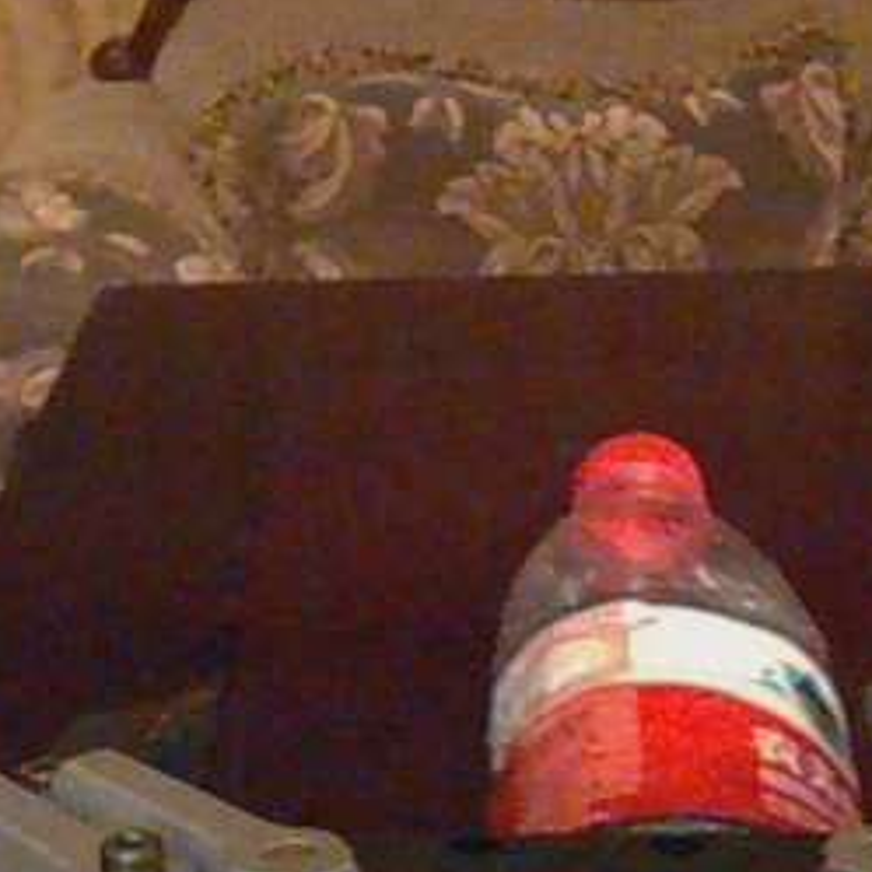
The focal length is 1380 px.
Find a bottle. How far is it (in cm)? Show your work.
Position in the image: (660, 660)
Edge pixels: (503, 636), (819, 632)
Span in pixels = sqrt((819 - 503)^2 + (636 - 632)^2) = 316 px
Actual span ≈ 6.0 cm
Distance = focal length * actual span / span in pixels = 1380 * 6.0 / 316 = 26.2 cm
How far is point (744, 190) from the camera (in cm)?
146.1
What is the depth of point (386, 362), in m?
0.48
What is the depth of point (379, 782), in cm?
30.4
